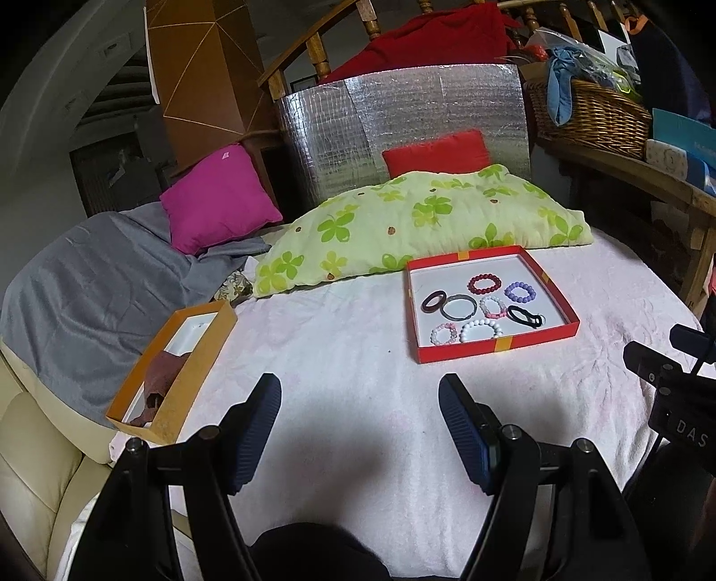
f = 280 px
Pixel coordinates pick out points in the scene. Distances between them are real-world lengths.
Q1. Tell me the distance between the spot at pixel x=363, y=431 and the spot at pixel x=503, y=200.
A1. about 23 in

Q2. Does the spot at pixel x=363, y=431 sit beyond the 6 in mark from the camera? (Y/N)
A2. Y

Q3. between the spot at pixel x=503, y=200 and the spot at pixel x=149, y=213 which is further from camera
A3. the spot at pixel x=149, y=213

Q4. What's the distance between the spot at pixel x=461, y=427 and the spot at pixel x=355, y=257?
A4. about 21 in

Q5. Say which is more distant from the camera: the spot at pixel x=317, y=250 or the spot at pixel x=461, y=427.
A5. the spot at pixel x=317, y=250

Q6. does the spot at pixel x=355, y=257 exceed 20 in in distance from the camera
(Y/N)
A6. Y

